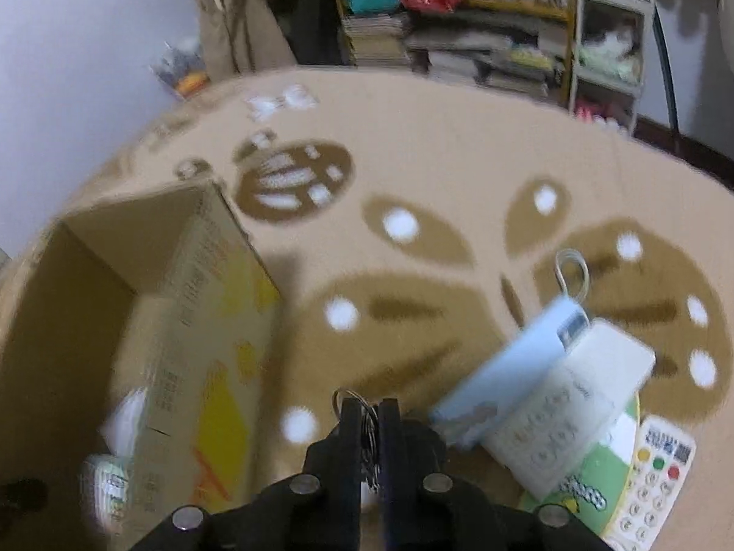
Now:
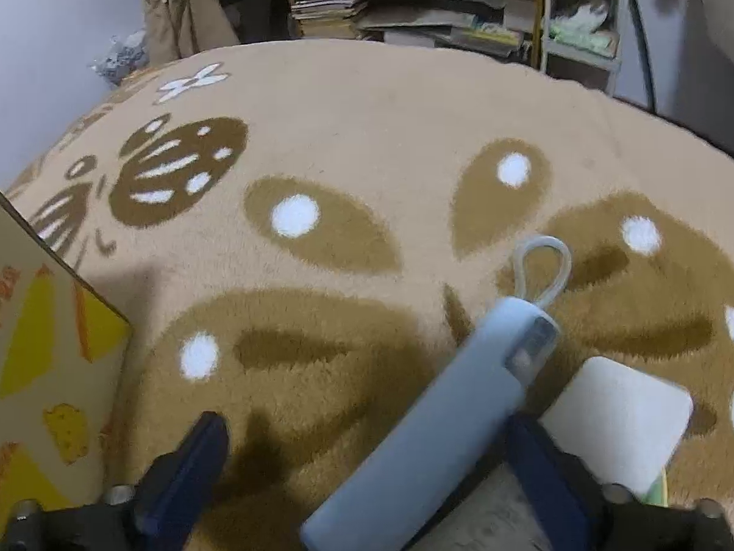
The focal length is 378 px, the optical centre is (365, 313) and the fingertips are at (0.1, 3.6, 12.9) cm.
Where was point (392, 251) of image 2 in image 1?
[467, 252]
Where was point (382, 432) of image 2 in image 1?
[472, 363]
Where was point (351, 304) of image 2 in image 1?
[443, 285]
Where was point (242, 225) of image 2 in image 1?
[362, 228]
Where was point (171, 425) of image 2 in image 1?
[320, 359]
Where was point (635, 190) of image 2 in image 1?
[629, 216]
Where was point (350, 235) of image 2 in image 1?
[438, 240]
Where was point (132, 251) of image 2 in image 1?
[272, 240]
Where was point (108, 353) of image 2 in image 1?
[267, 310]
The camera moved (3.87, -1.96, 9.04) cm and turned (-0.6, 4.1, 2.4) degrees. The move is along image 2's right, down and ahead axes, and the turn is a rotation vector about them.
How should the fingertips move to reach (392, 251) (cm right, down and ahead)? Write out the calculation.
In image 1: (467, 252)
Lens distortion: too large to triangulate
Depth ≈ 16.7 cm
Right of the camera = (x - centre x) · depth / focal length = (392 - 365) · 16.7 / 378 = 1.2 cm
Down from the camera = (y - centre y) · depth / focal length = (251 - 313) · 16.7 / 378 = -2.7 cm
From the fingertips = (right, down, depth) - fingertips = (1.2, -2.7, 16.7) - (0.1, 3.6, 12.9) = (1.1, -6.3, 3.8) cm
Between the fingers? no
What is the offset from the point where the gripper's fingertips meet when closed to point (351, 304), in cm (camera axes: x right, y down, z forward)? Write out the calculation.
In image 1: (443, 285)
Lens distortion: small
With the camera's turn undone = (443, 285) rotated by (0.6, -4.1, -2.4) degrees = (414, 279)
Disparity in x = 414 - 351 = 63 px
Pixels from centre = 414 - 365 = 49 px
Depth = (focal length · move right - pixels from centre · move ahead) / disparity = (378 · 3.87 - 49 · 9.04) / 63 = (1462.86 - 442.96) / 63 = 1019.9 / 63 = 16.2 cm
Right of the camera = (x - centre x) · depth / focal length = (351 - 365) · 16.2 / 378 = -0.6 cm
Down from the camera = (y - centre y) · depth / focal length = (304 - 313) · 16.2 / 378 = -0.4 cm
From the fingertips = (right, down, depth) - fingertips = (-0.6, -0.4, 16.2) - (0.1, 3.6, 12.9) = (-0.7, -4.0, 3.3) cm
Between the fingers? no
